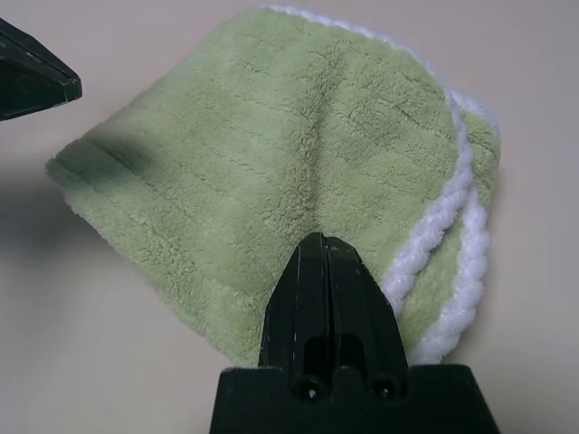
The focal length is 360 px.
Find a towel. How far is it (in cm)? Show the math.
Pixel: (300, 124)
Edge pixels: (184, 321), (434, 73)
Size in the image = sqrt((434 - 184)**2 + (321 - 73)**2) = 352 px
True size ~ 13.6 cm
Depth = focal length * true size / size in the image = 360 * 13.6 / 352 = 13.9 cm
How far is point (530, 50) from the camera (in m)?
0.244
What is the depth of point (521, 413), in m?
0.114
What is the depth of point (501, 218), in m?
0.161
